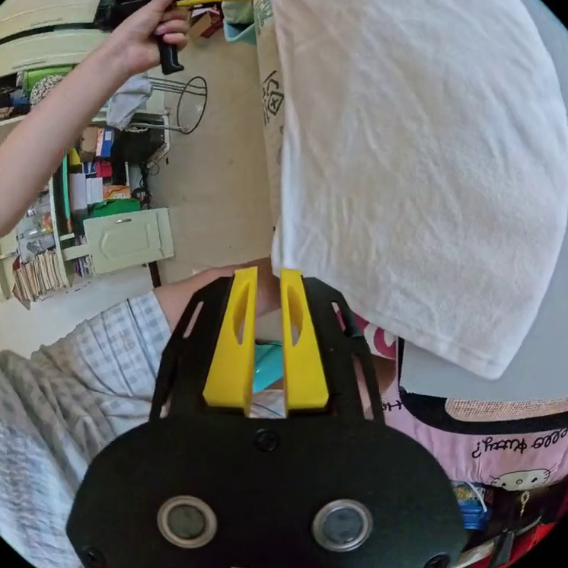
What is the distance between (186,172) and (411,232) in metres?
1.463

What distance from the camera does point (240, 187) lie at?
940 millimetres

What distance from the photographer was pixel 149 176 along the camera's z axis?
5.254 ft

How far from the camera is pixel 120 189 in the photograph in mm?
1331

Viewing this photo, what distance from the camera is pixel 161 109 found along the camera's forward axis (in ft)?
3.757

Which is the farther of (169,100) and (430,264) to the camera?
(169,100)

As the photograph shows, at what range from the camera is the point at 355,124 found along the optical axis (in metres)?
0.138

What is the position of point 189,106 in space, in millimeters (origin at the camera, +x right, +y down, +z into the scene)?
(-584, -1138, 998)

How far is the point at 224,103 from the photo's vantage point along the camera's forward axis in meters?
0.833

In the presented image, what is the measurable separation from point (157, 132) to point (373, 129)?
1756 millimetres

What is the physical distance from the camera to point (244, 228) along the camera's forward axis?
39.43 inches

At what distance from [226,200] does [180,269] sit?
880 millimetres

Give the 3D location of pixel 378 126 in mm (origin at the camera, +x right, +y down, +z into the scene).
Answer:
(75, -119, 128)

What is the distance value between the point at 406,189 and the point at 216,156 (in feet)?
3.701

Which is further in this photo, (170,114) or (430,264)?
(170,114)

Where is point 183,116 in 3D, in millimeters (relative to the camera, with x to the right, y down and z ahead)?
(-661, -1121, 1069)

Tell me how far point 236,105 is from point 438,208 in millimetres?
1090

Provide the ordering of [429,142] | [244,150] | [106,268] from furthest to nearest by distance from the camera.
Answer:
[106,268], [244,150], [429,142]

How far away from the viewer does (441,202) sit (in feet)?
0.396

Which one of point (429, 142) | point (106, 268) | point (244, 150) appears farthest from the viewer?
point (106, 268)

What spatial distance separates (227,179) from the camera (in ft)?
3.209

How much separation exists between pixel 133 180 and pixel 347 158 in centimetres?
223.2

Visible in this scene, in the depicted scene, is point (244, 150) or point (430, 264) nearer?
point (430, 264)
